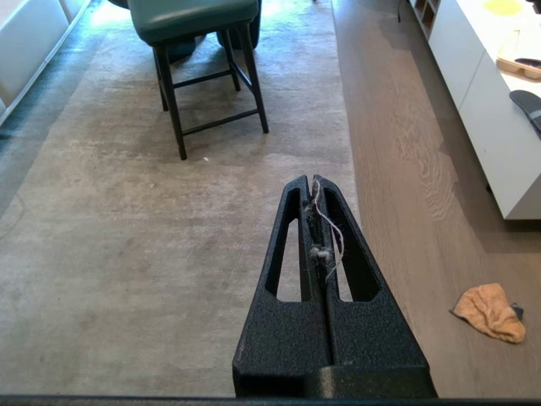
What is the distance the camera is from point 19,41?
176.2cm

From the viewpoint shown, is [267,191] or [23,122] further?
[23,122]

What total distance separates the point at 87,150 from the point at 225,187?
714 mm

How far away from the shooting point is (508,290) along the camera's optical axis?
118.0cm

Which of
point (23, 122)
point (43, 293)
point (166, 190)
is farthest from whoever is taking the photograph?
point (23, 122)

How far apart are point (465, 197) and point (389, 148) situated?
0.383 m

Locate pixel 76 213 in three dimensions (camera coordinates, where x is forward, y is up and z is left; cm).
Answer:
(148.2, -4.4, 77.8)

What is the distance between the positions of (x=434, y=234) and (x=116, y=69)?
1.920 m

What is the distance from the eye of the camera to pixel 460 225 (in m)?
1.346

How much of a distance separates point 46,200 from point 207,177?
0.672 metres

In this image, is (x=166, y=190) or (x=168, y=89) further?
(x=166, y=190)

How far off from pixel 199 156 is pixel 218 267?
57.5 centimetres

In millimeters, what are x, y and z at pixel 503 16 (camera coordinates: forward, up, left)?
(1467, 764, -955)

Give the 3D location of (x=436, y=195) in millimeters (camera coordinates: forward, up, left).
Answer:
(1443, 31, -664)

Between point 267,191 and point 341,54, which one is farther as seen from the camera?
point 341,54

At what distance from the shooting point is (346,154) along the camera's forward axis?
5.251 ft

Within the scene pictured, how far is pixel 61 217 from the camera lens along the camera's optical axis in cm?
147.0

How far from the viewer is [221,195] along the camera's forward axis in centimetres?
149.4

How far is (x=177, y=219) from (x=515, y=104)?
4.024 ft

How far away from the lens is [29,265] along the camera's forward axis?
4.416 ft

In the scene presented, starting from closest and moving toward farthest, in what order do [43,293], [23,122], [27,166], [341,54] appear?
[43,293] → [27,166] → [23,122] → [341,54]

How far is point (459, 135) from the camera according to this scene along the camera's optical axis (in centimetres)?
164.8

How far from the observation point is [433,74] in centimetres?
195.2
